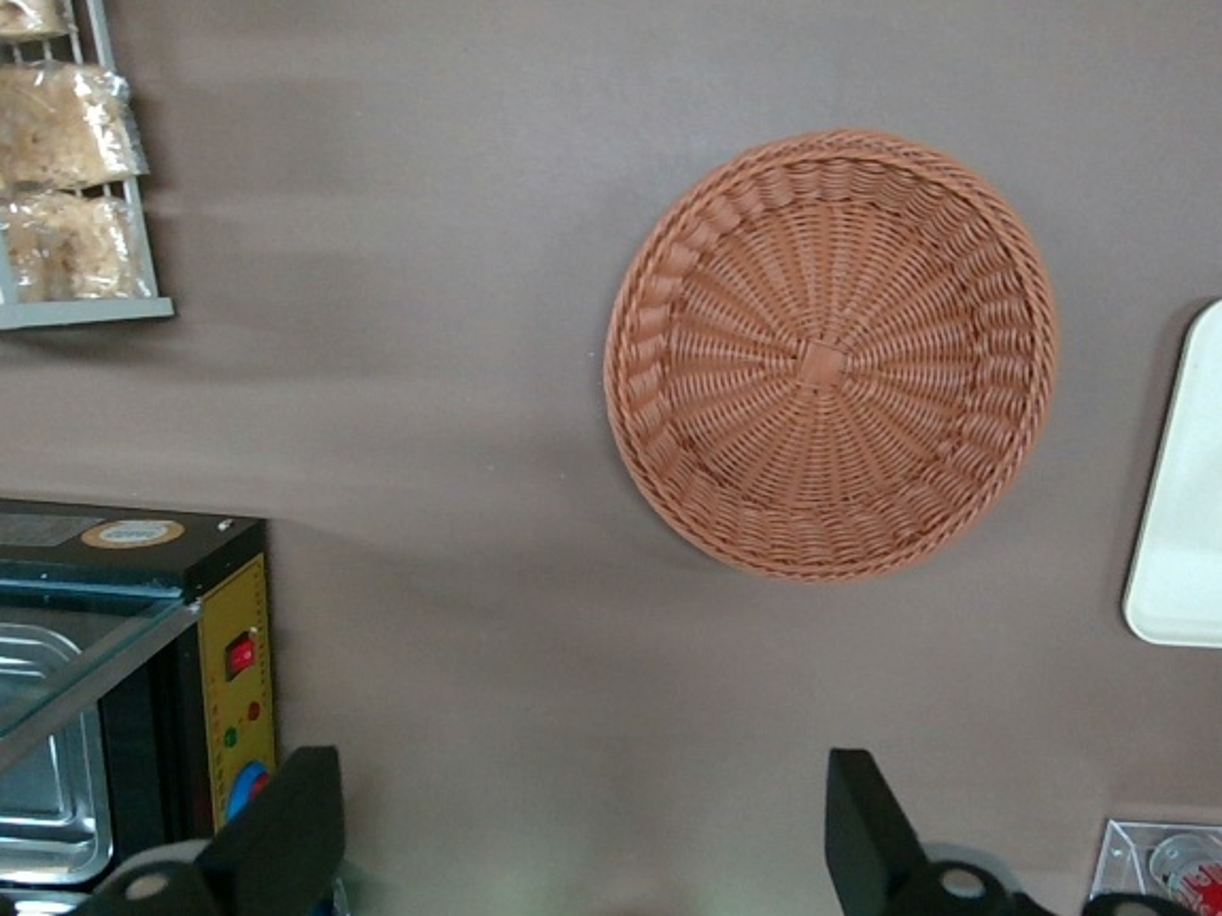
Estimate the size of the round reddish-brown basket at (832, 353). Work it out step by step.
True span ~ 29.1 cm
Edges: (606, 355), (1055, 355)
Apparent span = 1055 - 606 = 449 px
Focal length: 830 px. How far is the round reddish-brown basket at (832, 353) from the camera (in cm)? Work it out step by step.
Depth = focal length * true span / apparent span = 830 * 29.1 / 449 = 53.8 cm
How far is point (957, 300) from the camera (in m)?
0.564
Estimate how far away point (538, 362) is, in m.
0.590
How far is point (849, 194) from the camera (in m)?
0.539
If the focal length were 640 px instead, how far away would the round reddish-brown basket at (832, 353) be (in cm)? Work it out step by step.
Depth = focal length * true span / apparent span = 640 * 29.1 / 449 = 41.5 cm
